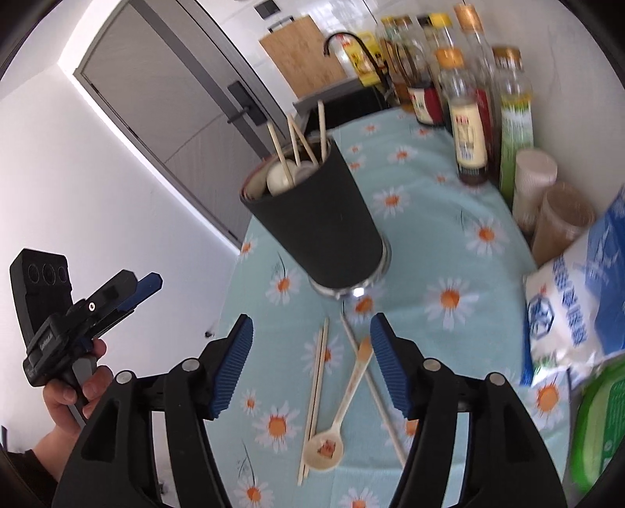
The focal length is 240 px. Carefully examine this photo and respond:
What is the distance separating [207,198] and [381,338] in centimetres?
164.8

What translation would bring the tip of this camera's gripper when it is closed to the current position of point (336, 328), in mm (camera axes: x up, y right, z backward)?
(-44, 29, -143)

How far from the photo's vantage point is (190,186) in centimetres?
142.1

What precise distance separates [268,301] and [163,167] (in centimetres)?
146.0

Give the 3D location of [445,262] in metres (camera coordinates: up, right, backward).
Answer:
(-0.004, 0.156, -0.246)

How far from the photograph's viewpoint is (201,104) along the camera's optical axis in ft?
3.200

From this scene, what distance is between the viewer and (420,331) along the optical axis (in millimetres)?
218

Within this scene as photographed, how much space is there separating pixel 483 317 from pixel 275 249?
0.333 m

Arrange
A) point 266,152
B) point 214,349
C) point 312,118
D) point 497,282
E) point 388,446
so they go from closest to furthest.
point 214,349, point 388,446, point 497,282, point 312,118, point 266,152

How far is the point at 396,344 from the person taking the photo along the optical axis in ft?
0.284

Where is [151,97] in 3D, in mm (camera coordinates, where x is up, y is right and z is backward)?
(907, -887, -890)

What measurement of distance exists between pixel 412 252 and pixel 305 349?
0.578 ft

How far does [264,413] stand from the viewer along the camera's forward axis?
0.800 feet

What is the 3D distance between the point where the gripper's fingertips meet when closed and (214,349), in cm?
5.8

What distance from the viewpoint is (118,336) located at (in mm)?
933

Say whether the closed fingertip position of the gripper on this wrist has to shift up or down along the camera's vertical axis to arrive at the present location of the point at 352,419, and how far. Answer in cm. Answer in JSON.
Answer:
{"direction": "down", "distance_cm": 12.2}

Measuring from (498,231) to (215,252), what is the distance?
5.866 ft

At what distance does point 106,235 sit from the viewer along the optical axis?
38.50 inches

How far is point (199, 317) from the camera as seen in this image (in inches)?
58.31

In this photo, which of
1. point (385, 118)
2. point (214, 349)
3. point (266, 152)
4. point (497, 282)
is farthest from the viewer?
point (266, 152)

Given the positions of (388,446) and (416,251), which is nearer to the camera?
(388,446)

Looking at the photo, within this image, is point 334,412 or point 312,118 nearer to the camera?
point 334,412

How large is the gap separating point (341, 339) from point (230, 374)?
0.195 meters

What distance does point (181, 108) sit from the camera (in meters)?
0.981

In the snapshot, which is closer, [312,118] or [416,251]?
[416,251]

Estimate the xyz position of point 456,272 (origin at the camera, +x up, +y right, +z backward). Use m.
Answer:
(-0.014, 0.164, -0.232)

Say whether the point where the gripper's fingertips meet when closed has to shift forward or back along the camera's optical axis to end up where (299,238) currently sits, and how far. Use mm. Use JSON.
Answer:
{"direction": "forward", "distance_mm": 94}
